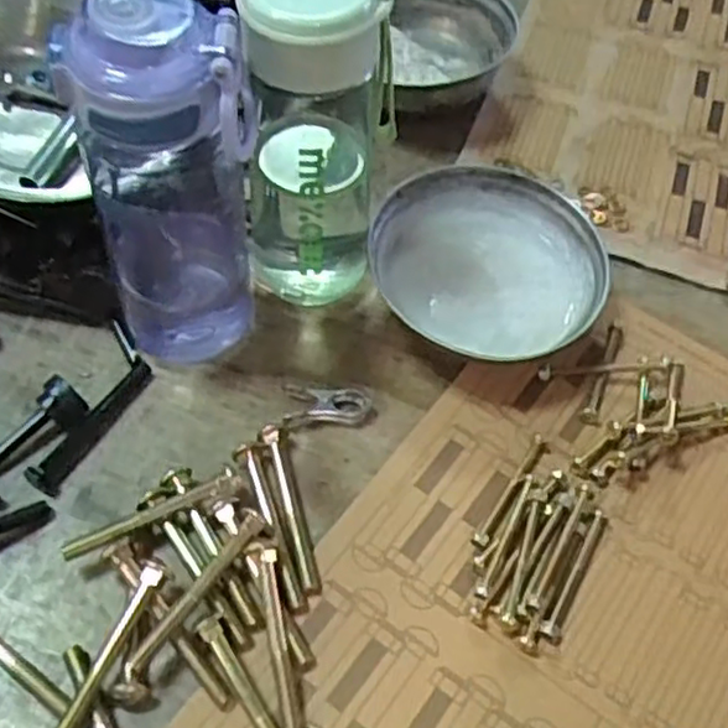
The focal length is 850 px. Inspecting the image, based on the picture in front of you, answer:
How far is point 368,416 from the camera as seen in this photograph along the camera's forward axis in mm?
501

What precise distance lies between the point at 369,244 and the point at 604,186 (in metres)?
0.20

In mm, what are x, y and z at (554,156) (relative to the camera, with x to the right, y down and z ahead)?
(142, -155, 635)

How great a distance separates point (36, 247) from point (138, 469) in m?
0.17

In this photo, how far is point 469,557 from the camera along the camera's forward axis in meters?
0.45

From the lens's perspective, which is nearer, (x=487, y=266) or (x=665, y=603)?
(x=665, y=603)

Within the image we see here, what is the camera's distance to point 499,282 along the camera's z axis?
535 mm

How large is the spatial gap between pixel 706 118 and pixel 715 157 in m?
0.05

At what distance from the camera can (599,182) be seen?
613mm

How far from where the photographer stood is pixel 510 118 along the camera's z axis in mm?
656

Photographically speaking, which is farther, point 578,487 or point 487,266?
point 487,266

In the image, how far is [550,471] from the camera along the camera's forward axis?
18.99 inches

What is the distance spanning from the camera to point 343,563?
448mm

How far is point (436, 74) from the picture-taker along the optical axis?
2.167ft

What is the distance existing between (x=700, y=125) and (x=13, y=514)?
0.57 meters

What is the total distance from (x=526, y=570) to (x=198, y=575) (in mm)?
168

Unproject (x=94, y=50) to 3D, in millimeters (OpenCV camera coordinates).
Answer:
(-114, -132, 355)

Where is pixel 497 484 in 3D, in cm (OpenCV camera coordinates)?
(7.5, 6.8, 47.7)

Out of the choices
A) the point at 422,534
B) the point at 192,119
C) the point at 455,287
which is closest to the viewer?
the point at 192,119

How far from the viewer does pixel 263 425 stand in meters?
0.49

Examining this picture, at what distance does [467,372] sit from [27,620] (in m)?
0.28

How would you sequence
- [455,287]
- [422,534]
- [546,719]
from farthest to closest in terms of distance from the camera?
1. [455,287]
2. [422,534]
3. [546,719]

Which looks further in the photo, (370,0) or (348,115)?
(348,115)
